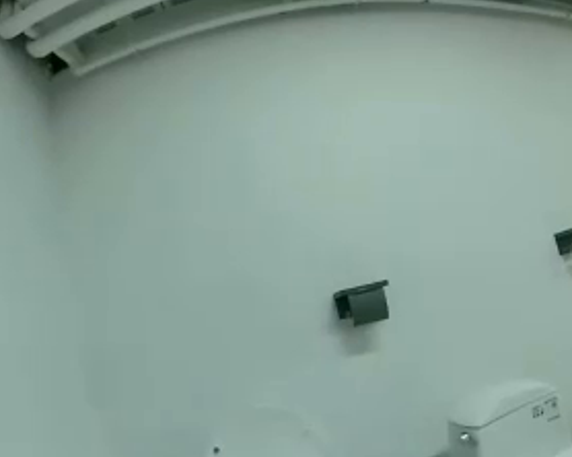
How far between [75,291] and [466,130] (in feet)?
6.350

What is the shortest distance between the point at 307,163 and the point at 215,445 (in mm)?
1119

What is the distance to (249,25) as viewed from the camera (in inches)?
64.54

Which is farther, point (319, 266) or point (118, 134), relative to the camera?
point (118, 134)

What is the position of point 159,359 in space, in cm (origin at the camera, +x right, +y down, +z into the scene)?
(-47.8, 49.7, 105.3)

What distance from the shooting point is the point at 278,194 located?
1.310 metres

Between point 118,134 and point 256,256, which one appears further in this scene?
point 118,134

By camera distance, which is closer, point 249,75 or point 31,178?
point 31,178

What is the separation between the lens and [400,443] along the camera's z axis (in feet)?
3.384

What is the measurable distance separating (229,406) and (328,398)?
377 mm

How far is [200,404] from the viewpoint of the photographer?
1.012 metres

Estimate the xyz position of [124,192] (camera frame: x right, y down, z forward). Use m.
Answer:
(-0.695, -0.187, 1.274)

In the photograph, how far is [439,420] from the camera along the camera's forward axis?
1.073 m

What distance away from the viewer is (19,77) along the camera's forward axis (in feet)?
3.755

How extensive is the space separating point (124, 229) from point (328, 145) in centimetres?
94.1

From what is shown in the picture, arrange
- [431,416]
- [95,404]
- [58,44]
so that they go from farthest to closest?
1. [58,44]
2. [431,416]
3. [95,404]

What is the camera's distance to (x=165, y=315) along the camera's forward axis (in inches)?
43.76

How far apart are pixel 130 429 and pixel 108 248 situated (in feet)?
2.569

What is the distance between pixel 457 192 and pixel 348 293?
71.8 cm

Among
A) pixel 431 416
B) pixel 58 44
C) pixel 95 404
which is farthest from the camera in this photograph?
pixel 58 44

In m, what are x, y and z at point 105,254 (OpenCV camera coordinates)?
(-0.753, 0.081, 1.175)

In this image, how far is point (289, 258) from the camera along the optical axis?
1.226 metres

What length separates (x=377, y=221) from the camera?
1306mm
